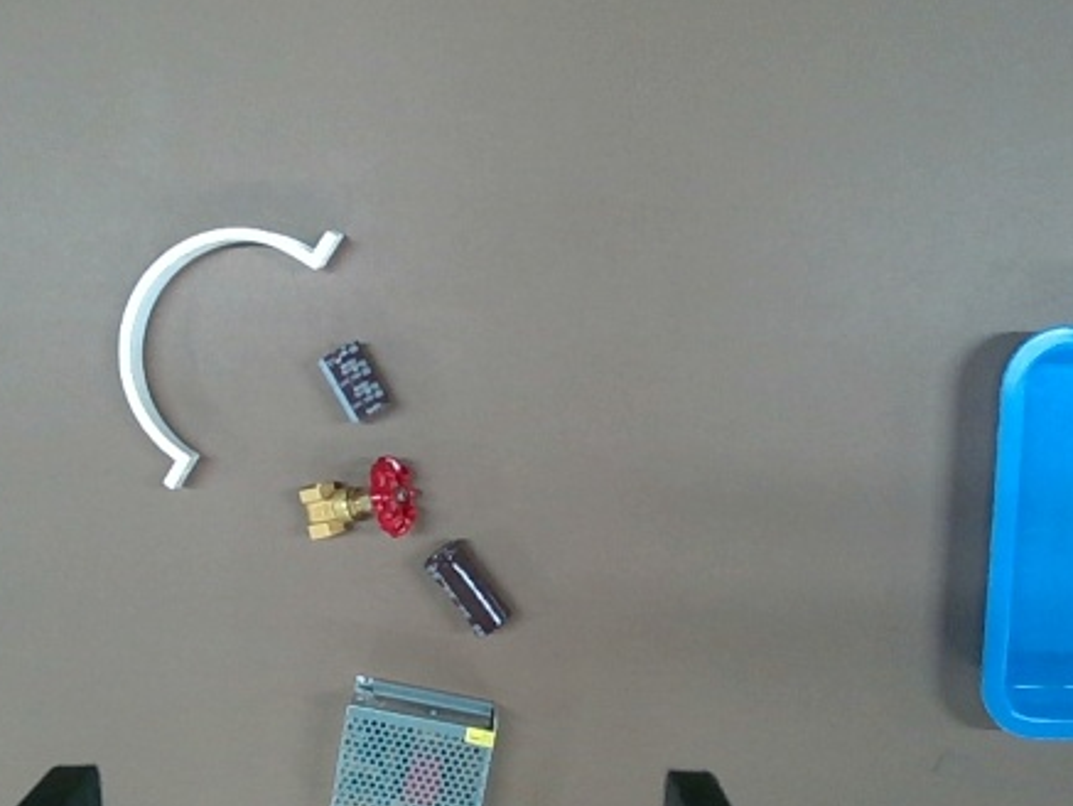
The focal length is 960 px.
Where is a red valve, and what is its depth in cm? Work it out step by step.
Location: (394, 495)
Endpoints: (381, 457), (406, 532)
Size in pixels = √((406 - 381)² + (532 - 457)²) = 79 px
True size ≈ 5.0 cm
Distance from the camera = focal length · true size / size in pixels = 960 · 5.0 / 79 = 60.8 cm
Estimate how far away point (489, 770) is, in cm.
66.1
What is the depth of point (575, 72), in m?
0.604
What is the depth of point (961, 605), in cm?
63.2
